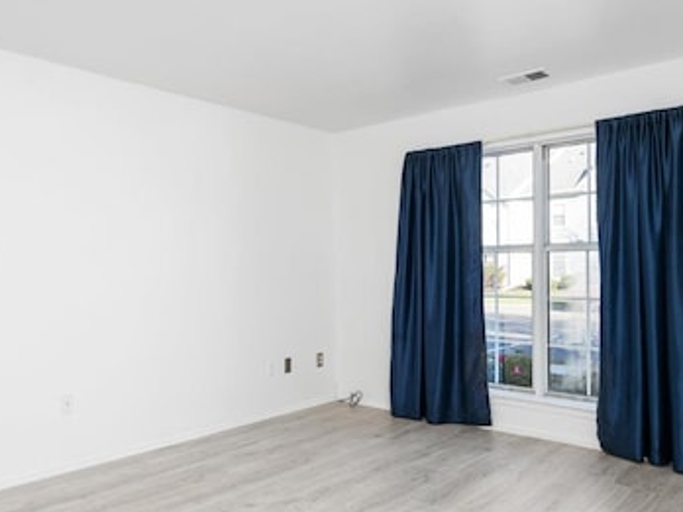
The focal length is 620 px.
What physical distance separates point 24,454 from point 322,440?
1.95 metres

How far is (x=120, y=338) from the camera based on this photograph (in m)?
3.95

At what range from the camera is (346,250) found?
5.70m

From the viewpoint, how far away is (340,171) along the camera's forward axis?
227 inches

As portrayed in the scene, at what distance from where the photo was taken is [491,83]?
14.3 feet

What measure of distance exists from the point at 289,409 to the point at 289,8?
131 inches

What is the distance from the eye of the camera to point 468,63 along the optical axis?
394cm

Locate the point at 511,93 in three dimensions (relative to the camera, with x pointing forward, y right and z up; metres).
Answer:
(4.62, 1.20, 1.17)

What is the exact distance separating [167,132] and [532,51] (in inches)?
95.2

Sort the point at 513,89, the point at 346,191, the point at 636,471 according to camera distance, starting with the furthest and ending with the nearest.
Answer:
the point at 346,191 > the point at 513,89 > the point at 636,471

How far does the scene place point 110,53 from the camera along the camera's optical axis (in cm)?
351

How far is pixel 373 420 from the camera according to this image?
5.00 m

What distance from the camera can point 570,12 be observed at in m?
3.20

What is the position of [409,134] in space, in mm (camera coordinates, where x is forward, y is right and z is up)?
(5294, 547, 1016)

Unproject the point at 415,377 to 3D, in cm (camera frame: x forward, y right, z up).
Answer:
(505, 57, -97)

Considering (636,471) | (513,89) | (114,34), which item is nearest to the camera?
(114,34)

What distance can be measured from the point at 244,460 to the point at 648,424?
2487mm

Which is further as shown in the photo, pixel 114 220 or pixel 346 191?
pixel 346 191

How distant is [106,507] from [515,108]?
378 centimetres

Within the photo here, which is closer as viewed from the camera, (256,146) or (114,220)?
(114,220)

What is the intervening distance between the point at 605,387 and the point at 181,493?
272 cm

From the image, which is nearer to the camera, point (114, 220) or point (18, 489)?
point (18, 489)

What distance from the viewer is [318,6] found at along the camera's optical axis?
297 centimetres
